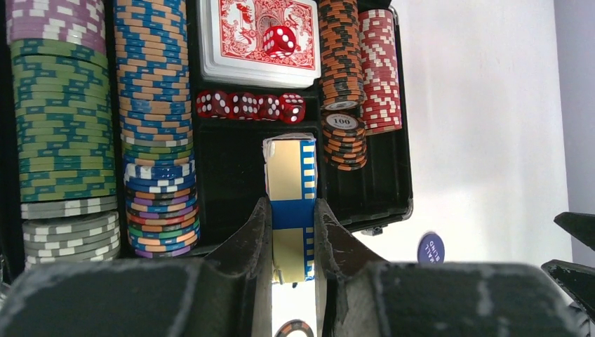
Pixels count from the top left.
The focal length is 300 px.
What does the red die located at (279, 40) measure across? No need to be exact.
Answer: About 1 in across.
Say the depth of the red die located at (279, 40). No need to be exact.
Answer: Depth: 8 in.
